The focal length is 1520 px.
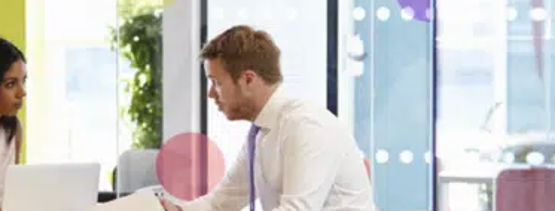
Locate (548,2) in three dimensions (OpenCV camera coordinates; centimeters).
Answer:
(101, -39, 577)

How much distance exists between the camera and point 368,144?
5.87m

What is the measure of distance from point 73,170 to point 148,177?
4.86 feet

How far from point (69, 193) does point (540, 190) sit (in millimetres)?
2135

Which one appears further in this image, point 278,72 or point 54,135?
point 54,135

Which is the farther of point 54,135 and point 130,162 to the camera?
point 54,135

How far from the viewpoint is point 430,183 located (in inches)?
232

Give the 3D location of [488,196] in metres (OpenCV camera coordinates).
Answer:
(0.80, 0.35, 5.85)

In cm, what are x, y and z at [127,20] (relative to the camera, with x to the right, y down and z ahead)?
(-57, -32, 571)

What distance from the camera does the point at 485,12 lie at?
5835mm

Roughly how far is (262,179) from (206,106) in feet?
5.10

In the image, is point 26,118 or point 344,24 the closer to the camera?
point 344,24

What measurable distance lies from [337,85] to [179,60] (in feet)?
2.01

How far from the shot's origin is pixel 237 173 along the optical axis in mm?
4491

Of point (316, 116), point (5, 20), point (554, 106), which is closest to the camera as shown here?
point (316, 116)

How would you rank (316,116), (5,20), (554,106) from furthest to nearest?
(5,20) → (554,106) → (316,116)

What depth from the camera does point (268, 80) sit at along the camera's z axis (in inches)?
167

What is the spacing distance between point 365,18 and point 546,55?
0.70 metres

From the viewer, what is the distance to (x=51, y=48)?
29.4ft

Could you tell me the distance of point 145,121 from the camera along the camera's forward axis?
578 centimetres

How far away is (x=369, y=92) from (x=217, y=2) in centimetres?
68

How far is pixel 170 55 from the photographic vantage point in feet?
19.0

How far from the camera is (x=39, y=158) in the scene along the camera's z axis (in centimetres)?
891
